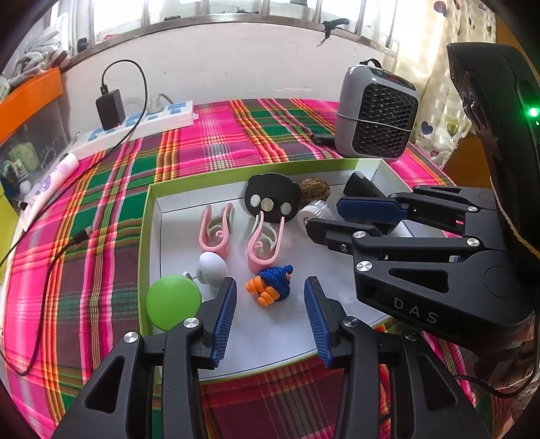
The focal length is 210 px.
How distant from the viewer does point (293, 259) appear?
15.7 cm

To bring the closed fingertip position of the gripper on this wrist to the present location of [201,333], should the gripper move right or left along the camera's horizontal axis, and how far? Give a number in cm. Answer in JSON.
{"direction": "left", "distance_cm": 2.8}

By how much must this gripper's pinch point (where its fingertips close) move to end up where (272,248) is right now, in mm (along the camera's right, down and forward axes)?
(2, -21, 15)

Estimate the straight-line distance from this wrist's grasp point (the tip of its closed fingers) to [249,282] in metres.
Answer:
0.013

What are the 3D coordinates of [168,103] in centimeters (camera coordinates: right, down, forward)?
(-21.0, -26.1, 33.5)

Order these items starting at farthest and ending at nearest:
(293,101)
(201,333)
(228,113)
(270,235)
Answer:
(293,101), (228,113), (270,235), (201,333)

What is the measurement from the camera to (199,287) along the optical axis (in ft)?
0.448

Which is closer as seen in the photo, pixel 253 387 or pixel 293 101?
pixel 253 387

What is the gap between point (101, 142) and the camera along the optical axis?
0.797ft

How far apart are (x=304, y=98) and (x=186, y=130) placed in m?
0.371

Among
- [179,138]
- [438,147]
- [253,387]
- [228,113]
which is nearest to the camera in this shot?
[253,387]

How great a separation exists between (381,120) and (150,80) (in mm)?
481

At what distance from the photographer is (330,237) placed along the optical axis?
0.122 m

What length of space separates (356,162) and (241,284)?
0.166 metres

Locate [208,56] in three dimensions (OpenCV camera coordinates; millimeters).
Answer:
(-142, -396, 337)

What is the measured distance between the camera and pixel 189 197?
166mm

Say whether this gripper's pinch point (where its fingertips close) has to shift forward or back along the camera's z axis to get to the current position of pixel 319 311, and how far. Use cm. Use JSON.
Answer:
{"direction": "back", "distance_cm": 4.6}

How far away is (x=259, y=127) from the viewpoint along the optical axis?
0.985ft

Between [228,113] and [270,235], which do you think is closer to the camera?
[270,235]

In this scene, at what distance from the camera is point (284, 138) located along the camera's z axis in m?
0.279

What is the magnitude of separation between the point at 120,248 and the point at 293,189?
0.159 m

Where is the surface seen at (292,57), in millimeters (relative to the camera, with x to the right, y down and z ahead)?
(56, -434, 390)

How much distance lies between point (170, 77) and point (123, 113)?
0.166 m

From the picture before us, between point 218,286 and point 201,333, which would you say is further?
point 218,286

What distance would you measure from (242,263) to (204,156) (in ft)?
0.507

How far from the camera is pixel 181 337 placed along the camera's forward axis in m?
0.067

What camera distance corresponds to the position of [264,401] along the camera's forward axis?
93 millimetres
